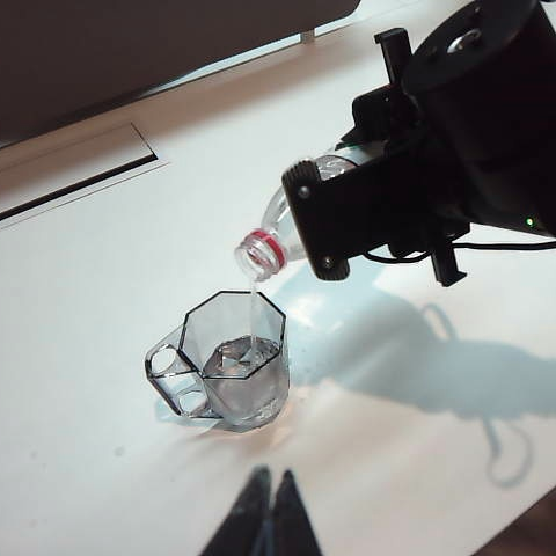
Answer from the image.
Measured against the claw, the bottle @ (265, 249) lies left.
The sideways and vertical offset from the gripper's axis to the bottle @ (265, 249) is 0.03 m to the left and 0.07 m down.
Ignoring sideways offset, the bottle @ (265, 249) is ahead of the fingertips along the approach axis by 0.24 m.
